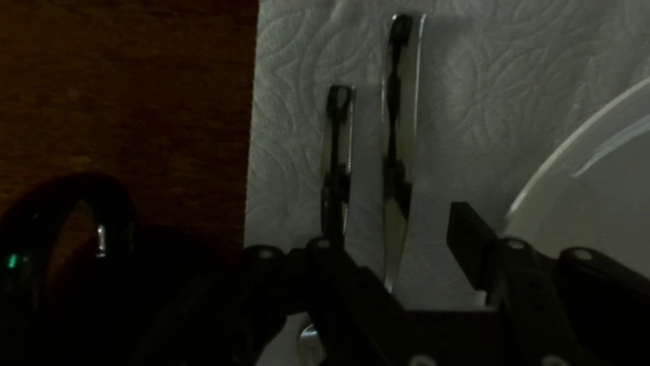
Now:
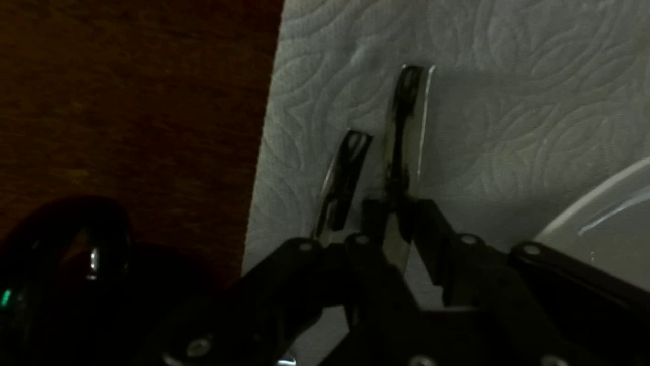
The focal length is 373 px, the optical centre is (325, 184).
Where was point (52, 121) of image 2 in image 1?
[52, 110]
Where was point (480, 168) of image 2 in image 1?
[471, 121]
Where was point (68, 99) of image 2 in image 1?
[64, 87]
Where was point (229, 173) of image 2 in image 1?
[224, 148]
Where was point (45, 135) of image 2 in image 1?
[46, 125]
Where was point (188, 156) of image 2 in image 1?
[183, 134]
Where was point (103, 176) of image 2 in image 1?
[104, 161]
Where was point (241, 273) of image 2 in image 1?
[248, 249]
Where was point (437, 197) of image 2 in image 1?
[430, 151]
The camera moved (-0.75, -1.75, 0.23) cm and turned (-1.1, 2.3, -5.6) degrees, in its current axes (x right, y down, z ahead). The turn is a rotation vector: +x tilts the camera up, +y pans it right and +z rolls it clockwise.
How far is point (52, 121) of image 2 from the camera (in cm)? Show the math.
Match in image 1: (52, 110)
Lens distortion: small
Without the rotation = (52, 110) rotated by (1.1, -2.3, 5.6) degrees = (36, 72)
Shift in y = 72 − 121 = -49 px
Pixels from centre = 72 − 184 = -112 px
Depth = (focal length × move down − pixels from centre × move ahead) ÷ shift = (373 × (-1.75) − (-112) × 0.23) ÷ (-49) = (-652.75 − (-25.76)) ÷ (-49) = -626.99 ÷ (-49) = 12.8 cm
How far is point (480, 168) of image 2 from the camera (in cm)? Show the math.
Match in image 1: (471, 121)
Lens distortion: small
Without the rotation = (471, 121) rotated by (1.1, -2.3, 5.6) degrees = (460, 128)
Shift in y = 128 − 168 = -40 px
Pixels from centre = 128 − 184 = -56 px
Depth = (focal length × move down − pixels from centre × move ahead) ÷ shift = (373 × (-1.75) − (-56) × 0.23) ÷ (-40) = (-652.75 − (-12.88)) ÷ (-40) = -639.87 ÷ (-40) = 16.0 cm
